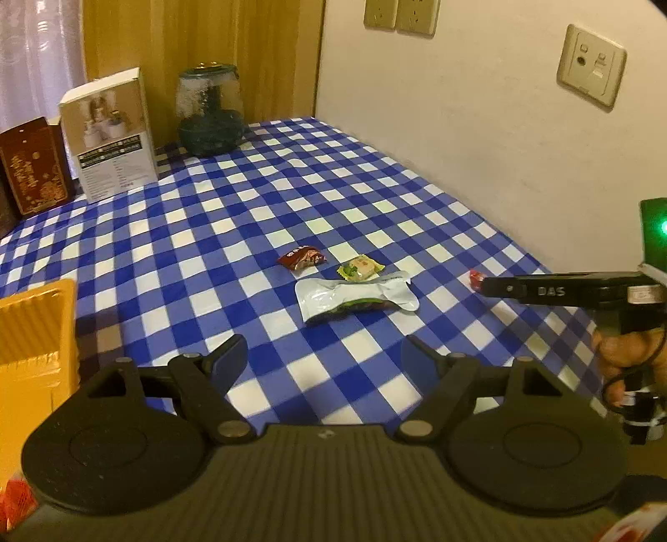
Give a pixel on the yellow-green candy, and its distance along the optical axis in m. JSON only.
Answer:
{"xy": [360, 267], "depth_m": 0.332}

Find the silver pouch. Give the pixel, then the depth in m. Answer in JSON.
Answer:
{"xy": [354, 294], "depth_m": 0.285}

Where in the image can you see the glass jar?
(210, 111)

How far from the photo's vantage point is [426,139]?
1.605 ft

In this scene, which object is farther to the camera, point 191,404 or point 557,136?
point 557,136

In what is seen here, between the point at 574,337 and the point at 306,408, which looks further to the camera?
the point at 574,337

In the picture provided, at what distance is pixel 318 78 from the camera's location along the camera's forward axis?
0.659 meters

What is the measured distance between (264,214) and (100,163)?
28.9cm

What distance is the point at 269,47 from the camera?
54.1 cm

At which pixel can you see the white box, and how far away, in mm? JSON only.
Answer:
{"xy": [111, 133], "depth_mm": 358}

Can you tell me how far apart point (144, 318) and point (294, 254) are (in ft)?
0.573

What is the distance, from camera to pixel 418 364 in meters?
0.118

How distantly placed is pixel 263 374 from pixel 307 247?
0.157 metres

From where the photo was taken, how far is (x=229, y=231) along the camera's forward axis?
1.234 ft

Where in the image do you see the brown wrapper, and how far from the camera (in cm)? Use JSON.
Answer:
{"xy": [300, 257], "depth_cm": 33.5}

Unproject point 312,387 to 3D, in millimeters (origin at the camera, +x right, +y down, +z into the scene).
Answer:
(-9, 101, 239)

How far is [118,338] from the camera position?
249mm

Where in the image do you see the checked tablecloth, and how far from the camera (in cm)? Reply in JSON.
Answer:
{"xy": [249, 217], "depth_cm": 39.8}

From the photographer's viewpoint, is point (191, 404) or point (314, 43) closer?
point (191, 404)

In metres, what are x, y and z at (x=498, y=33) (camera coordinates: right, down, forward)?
(0.245, -0.321, 0.293)

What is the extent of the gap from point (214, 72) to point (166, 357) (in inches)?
17.43

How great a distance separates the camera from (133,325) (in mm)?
262

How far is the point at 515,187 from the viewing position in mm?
381
